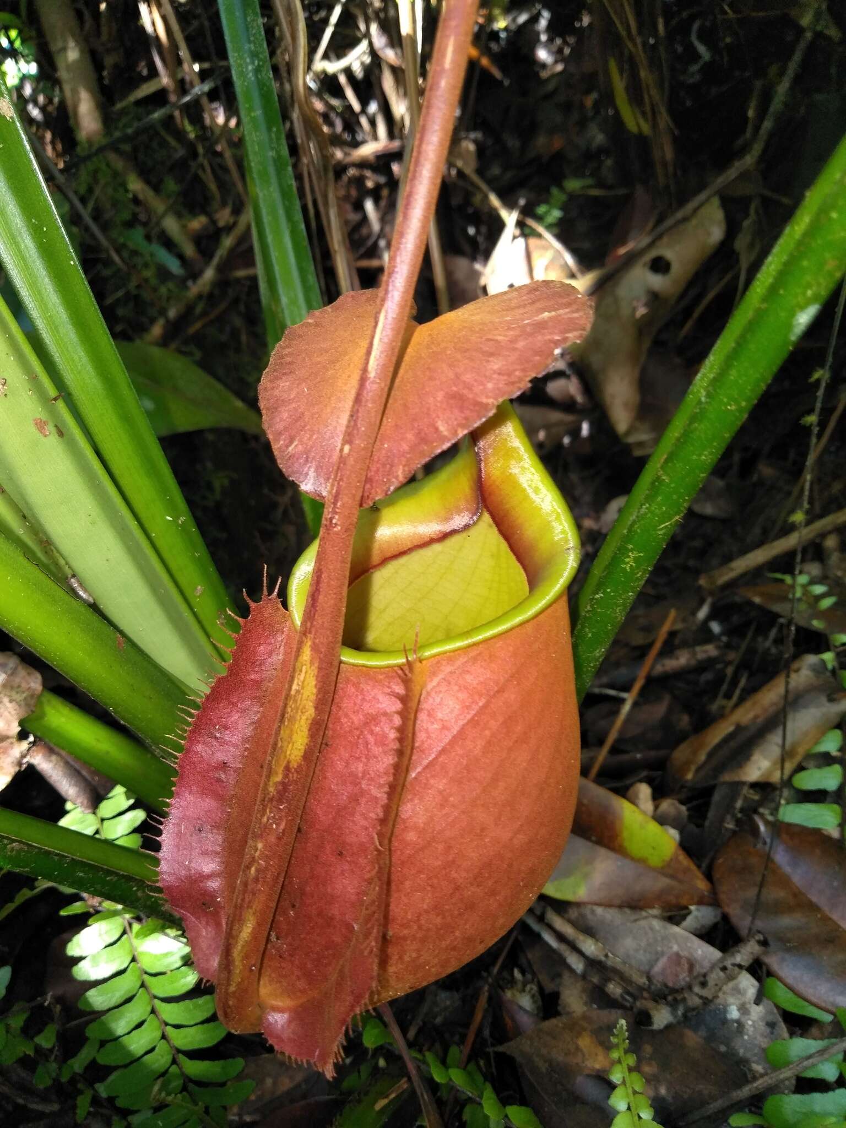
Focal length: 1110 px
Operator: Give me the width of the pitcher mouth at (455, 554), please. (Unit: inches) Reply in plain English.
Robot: In reality, the pitcher mouth at (455, 554) is 1.6 inches wide.
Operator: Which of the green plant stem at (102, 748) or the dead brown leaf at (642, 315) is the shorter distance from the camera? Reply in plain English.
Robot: Comparing how far the green plant stem at (102, 748) and the dead brown leaf at (642, 315) are from the camera, the nearer is the green plant stem.
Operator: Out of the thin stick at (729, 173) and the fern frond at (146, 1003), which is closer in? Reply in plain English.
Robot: Measured from the camera, the closer of the thin stick at (729, 173) and the fern frond at (146, 1003) is the fern frond.
